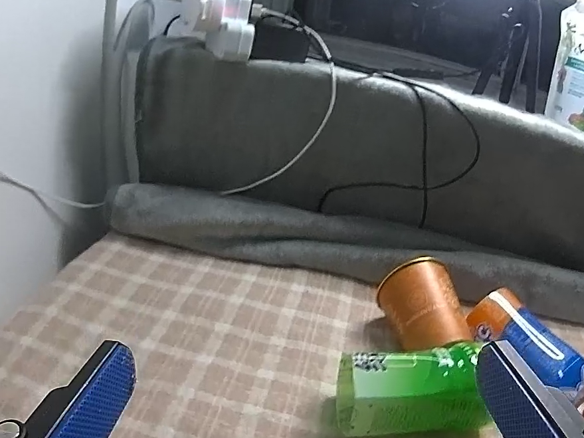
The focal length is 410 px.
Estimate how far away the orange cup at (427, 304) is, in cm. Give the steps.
Physical span: about 6.0 cm
Endpoints: (388, 320), (455, 294)
Span in pixels = sqrt((455 - 388)^2 + (320 - 294)^2) = 72 px
Distance from the camera = focal length * physical span / span in pixels = 410 * 6.0 / 72 = 34.2 cm
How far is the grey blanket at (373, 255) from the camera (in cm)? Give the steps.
Physical span: about 6.6 cm
Endpoints: (368, 282), (380, 220)
Span in pixels = sqrt((380 - 368)^2 + (282 - 220)^2) = 63 px
Distance from the camera = focal length * physical span / span in pixels = 410 * 6.6 / 63 = 43.0 cm
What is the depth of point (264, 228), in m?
0.416
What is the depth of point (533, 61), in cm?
42.5
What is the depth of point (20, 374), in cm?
23.7
